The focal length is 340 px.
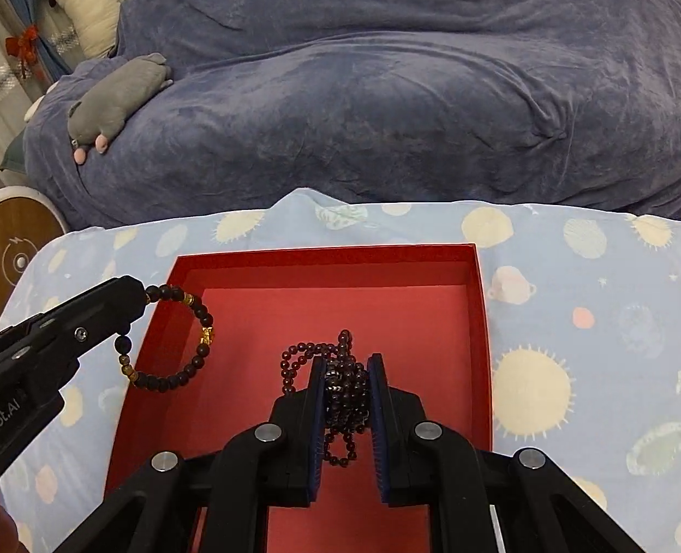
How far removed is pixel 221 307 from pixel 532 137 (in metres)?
0.67

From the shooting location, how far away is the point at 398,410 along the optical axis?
0.09 metres

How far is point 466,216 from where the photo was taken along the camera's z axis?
0.29m

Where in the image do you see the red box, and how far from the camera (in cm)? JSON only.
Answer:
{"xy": [477, 311], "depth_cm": 19.7}

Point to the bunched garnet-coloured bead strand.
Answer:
(341,392)

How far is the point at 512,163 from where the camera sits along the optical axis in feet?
2.12

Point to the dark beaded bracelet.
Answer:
(193, 349)

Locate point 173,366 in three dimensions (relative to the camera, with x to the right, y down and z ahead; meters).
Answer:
(-0.140, 0.075, 0.252)

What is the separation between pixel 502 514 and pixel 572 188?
803mm

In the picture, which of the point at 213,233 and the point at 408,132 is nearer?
the point at 213,233

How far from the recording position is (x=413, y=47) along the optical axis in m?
0.65

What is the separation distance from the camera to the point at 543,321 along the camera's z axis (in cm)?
21.7

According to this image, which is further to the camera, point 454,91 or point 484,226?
point 454,91

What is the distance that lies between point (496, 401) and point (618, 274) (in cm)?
16.5

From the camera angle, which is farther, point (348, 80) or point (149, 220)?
point (149, 220)

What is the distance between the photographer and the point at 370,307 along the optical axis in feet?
0.84

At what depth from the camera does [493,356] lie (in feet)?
0.69

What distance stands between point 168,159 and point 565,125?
924 millimetres

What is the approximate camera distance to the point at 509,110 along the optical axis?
0.56 meters

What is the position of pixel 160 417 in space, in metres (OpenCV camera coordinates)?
(-0.146, 0.112, 0.228)
